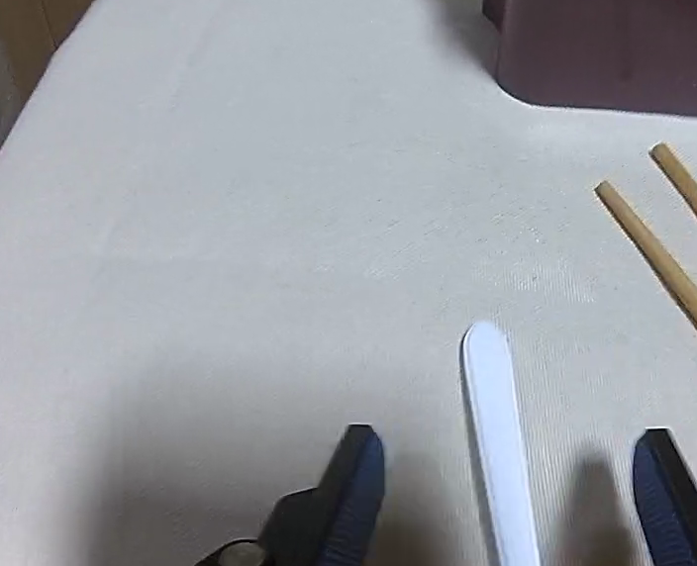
Along the optical axis, what's the offset from the surface at x=407, y=392 to the surface at x=647, y=59, in cm? Answer in JSON.
Answer: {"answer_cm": 4}
Can you tell if the surface at x=525, y=406 is more than 30 cm away from the camera? Answer in JSON.
Answer: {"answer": false}
What depth would a depth sensor at the camera report for the surface at x=594, y=401, in cm? Answer in JSON.
Answer: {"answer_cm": 14}
depth of the surface at x=233, y=280
(in cm) Answer in JSON.
Answer: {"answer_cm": 17}
how far the surface at x=594, y=401 from the surface at x=647, y=59
(in cm) Answer in JSON.
Answer: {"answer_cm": 12}
